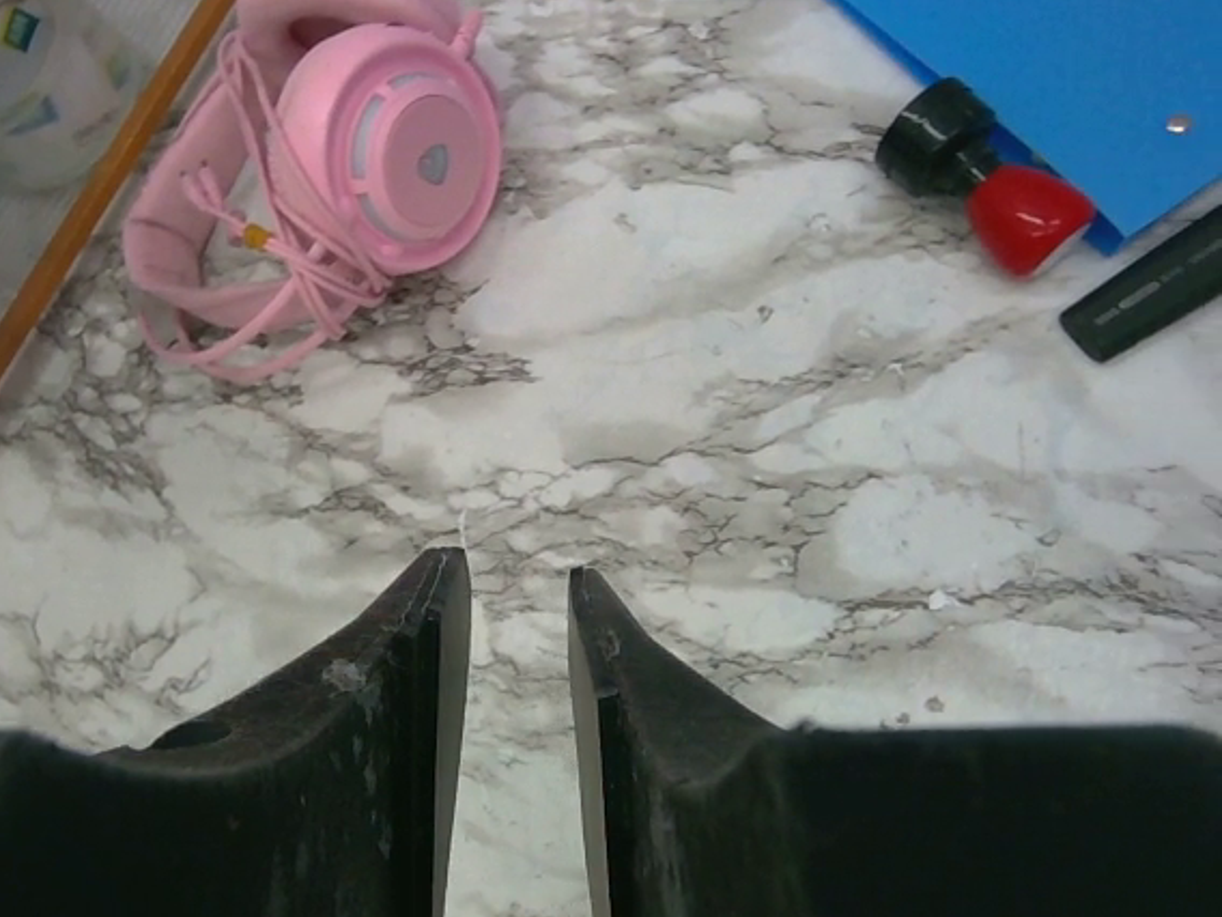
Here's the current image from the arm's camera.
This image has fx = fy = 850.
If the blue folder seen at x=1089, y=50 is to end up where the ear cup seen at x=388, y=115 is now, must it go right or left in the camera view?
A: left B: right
A

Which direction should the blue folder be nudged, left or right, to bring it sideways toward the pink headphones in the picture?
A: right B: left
B

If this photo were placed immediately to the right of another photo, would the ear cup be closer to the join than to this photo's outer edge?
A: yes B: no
A

